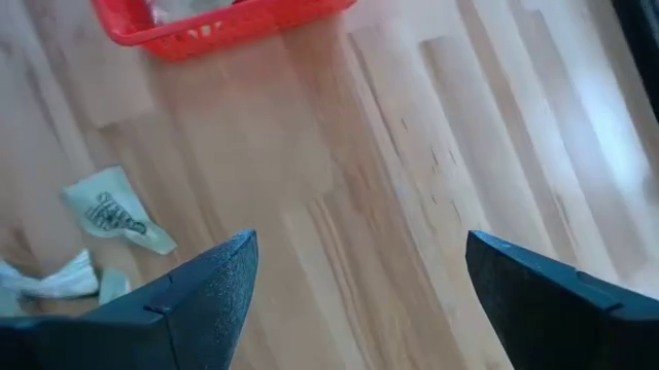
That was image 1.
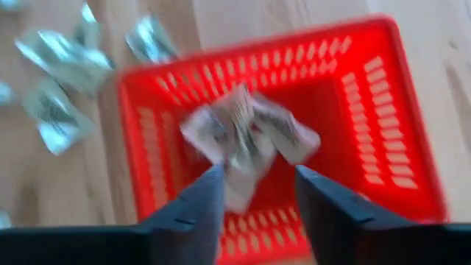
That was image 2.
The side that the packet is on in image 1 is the left.
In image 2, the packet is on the left.
